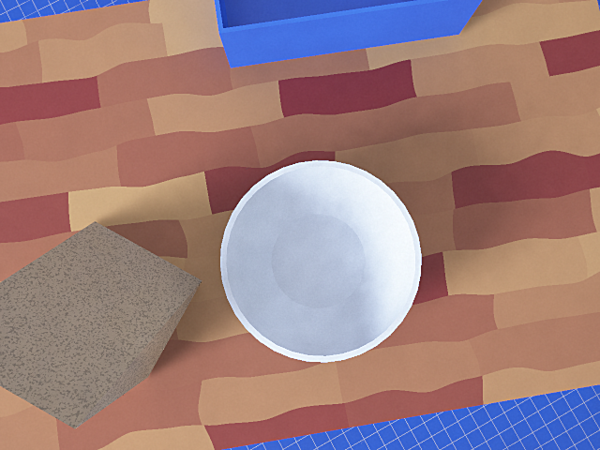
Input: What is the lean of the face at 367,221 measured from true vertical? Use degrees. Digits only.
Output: 45
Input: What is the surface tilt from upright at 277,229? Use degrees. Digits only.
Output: 56
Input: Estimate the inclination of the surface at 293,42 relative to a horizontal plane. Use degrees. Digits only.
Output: 90
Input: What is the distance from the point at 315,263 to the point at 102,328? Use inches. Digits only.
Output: 4.5
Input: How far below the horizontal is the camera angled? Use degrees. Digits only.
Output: 85
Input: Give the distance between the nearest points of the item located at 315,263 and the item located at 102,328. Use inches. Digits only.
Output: 1.1
